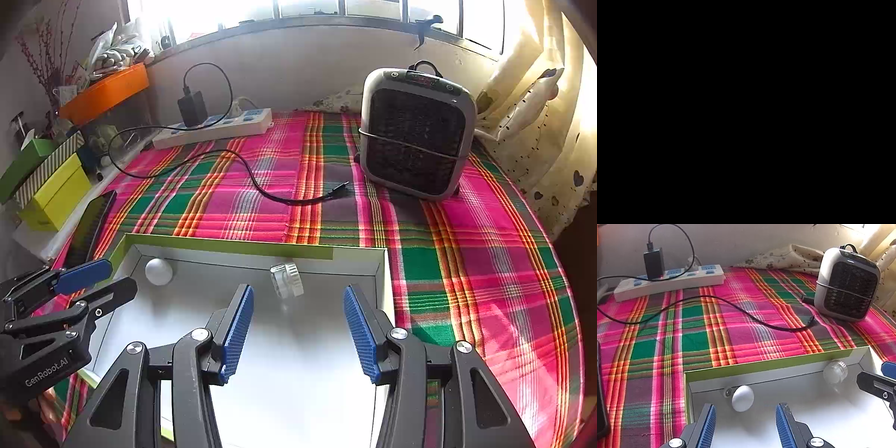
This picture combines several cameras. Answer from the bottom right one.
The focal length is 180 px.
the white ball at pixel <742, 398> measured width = 2.1 centimeters
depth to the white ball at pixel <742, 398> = 16.1 centimeters
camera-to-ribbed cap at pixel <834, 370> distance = 18.7 centimeters
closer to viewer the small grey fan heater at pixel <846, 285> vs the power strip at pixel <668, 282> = the small grey fan heater
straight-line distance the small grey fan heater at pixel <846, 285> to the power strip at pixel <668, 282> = 34.2 centimeters
